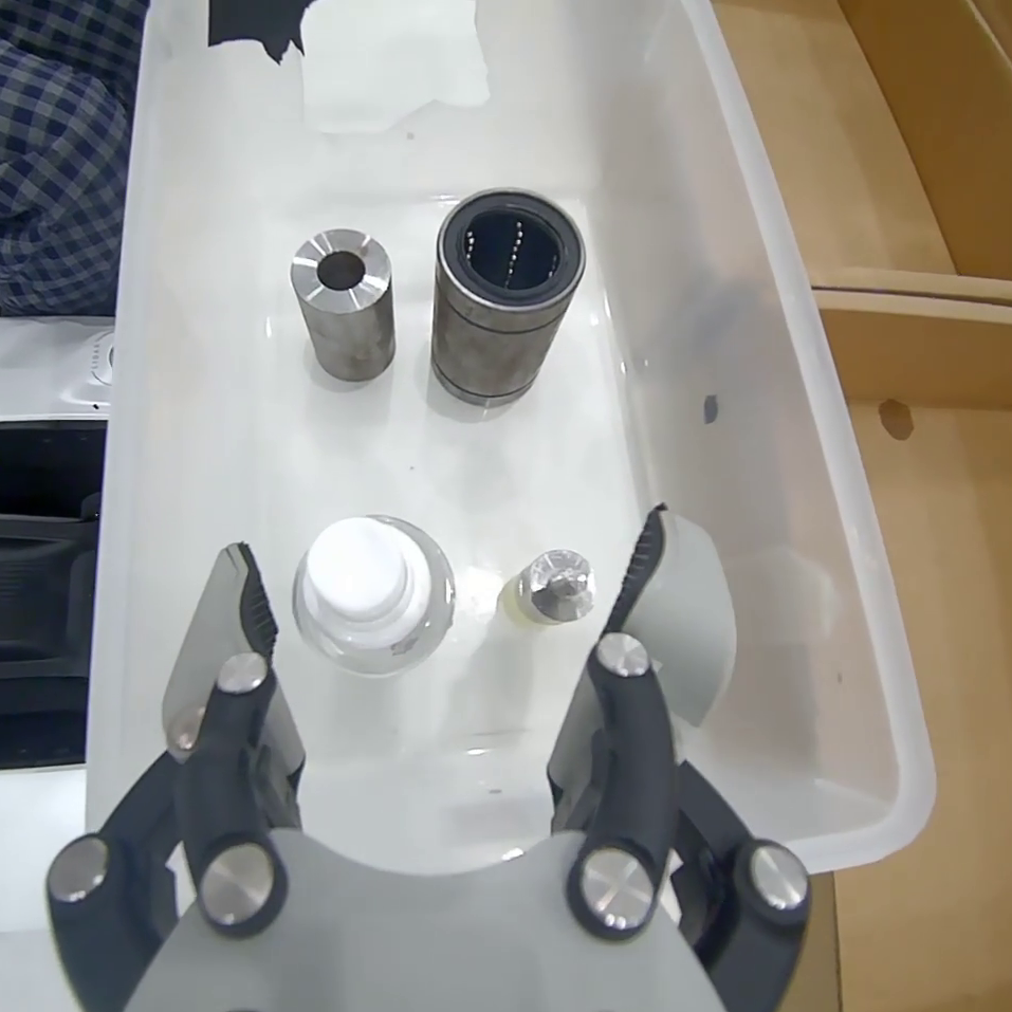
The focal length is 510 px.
- Grasp planning: width of the plain cylinder at x=343, y=269? (in inches) Return JSON.
- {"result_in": 1.4}
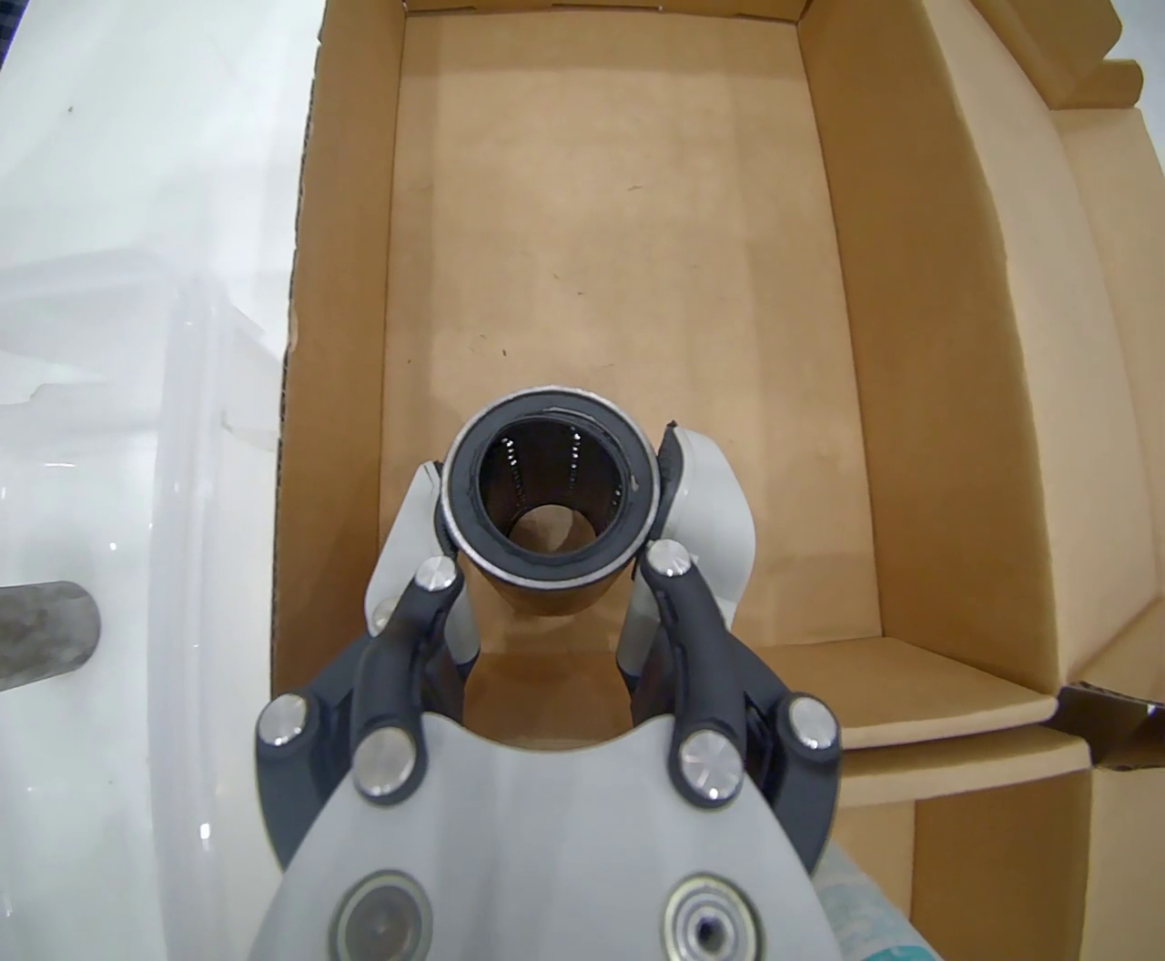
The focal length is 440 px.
- Grasp planning: width of the metal cylinder at x=548, y=479? (in inches) Return JSON.
- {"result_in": 2.0}
